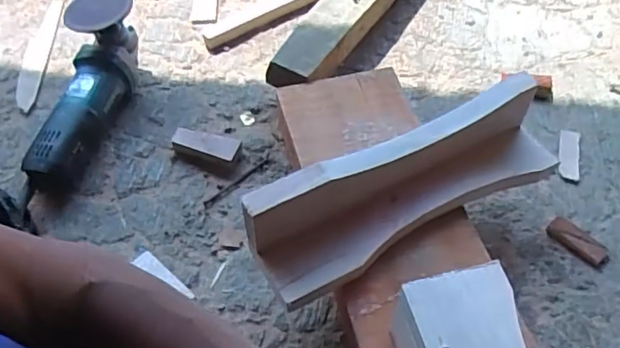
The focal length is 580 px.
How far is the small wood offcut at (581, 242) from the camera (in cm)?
64.7
